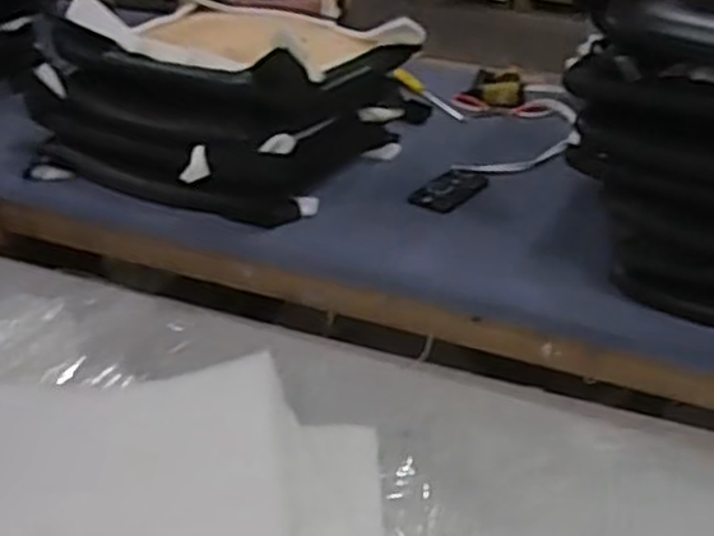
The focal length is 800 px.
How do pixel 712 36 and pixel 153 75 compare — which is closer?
pixel 712 36

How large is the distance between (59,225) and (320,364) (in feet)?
2.067

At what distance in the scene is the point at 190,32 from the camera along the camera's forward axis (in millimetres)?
1522

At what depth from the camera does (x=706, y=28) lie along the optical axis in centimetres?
99.5

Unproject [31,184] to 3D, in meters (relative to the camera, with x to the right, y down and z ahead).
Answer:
(-0.552, -0.139, 1.474)

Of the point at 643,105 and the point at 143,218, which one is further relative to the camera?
the point at 143,218

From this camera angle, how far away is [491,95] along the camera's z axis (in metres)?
1.795

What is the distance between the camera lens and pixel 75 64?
1361 mm

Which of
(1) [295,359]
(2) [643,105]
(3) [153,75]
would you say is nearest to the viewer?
(2) [643,105]

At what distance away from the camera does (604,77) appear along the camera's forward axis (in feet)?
3.384

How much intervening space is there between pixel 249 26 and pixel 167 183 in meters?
0.363

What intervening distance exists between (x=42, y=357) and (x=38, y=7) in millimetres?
919

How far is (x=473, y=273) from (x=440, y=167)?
331mm

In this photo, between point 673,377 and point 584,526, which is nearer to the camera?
point 584,526

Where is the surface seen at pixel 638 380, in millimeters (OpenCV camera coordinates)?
(407, 163, 1119)

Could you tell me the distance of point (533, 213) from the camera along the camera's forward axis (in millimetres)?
1317

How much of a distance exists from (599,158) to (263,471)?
23.96 inches

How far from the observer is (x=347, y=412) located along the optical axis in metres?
1.088

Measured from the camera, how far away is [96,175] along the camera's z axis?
1.397 metres

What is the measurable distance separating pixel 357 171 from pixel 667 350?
637mm

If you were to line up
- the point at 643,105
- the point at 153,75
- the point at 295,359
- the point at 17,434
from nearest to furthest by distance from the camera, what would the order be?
the point at 17,434 → the point at 643,105 → the point at 295,359 → the point at 153,75

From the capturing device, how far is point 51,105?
136.4 centimetres

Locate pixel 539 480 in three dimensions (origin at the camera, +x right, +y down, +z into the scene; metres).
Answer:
(0.236, 0.275, 1.006)
